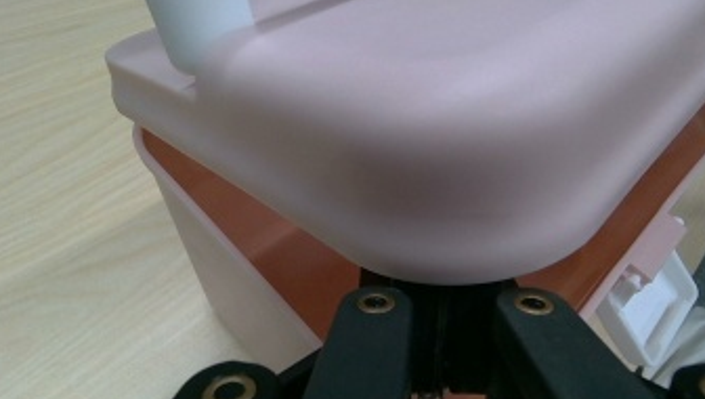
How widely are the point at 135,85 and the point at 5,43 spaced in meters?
0.37

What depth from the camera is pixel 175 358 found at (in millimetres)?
238

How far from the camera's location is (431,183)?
0.07 meters

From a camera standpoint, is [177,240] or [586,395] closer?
[586,395]

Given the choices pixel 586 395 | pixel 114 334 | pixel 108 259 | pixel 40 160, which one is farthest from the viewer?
pixel 40 160

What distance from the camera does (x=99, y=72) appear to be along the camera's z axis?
14.72 inches

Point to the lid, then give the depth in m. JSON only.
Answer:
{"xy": [447, 116], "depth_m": 0.064}

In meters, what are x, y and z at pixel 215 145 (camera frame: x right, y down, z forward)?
(-0.028, -0.011, 0.095)

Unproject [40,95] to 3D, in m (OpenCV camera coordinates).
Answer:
(-0.228, -0.076, 0.353)

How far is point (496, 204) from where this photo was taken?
0.07 m

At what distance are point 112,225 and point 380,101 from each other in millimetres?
267

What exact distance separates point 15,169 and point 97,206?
2.53 inches

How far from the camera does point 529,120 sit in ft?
0.21

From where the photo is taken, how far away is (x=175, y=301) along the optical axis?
25.8cm

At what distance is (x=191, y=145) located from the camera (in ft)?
0.33

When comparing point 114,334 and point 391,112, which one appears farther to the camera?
point 114,334

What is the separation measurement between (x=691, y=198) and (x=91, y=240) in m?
0.43

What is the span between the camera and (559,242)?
0.243 ft
